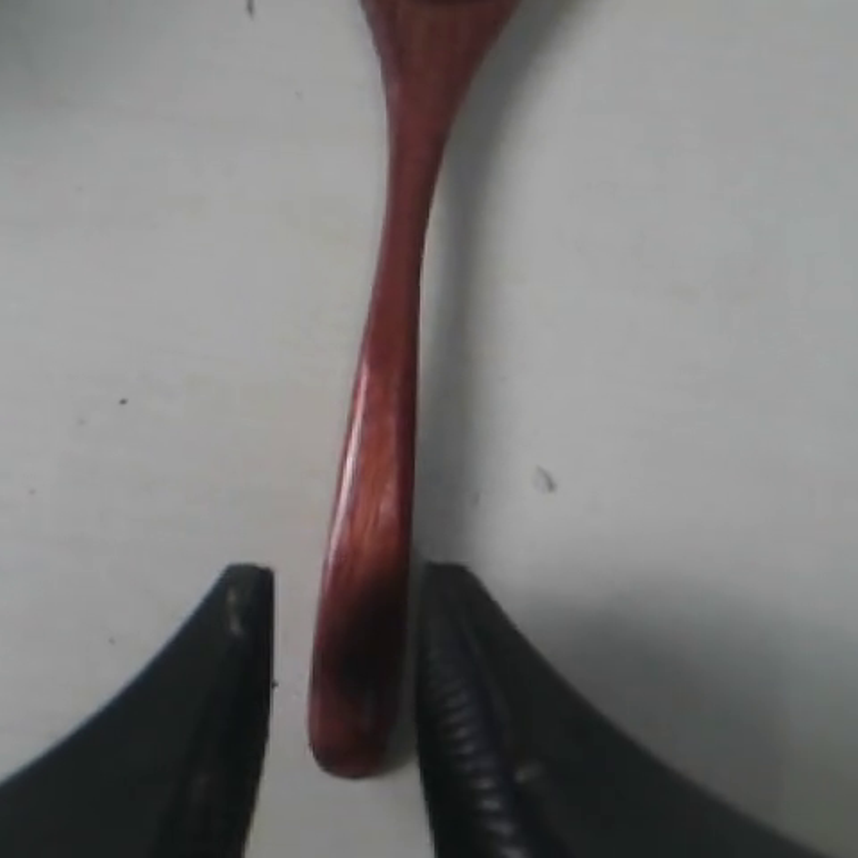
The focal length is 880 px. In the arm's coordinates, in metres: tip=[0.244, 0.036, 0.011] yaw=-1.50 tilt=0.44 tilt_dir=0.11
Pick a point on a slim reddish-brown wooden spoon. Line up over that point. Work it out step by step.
Slim reddish-brown wooden spoon: pixel (435, 43)
Spot straight below the gripper: (351, 600)
Offset right in the picture ≈ 0.014 m
Offset up in the picture ≈ 0.094 m
Picture right, in the arm's axes = (cos(yaw), sin(yaw)) = (cos(-1.50), sin(-1.50)) = (0.071, -0.997)
Picture up, in the arm's axes = (-sin(yaw), cos(yaw)) = (0.997, 0.071)
Move = offset right × picture right + offset up × picture up = 0.014 × (0.071, -0.997) + 0.094 × (0.997, 0.071) = (0.095, -0.007) m
Target = tip + move = (0.244, 0.036) + (0.095, -0.007) = (0.339, 0.029) m
Distance to move = √(0.095² + (-0.007)²) = 0.095 m
Lined up before moving (within 0.02 m)? 0.095 ≥ 0.02, so no
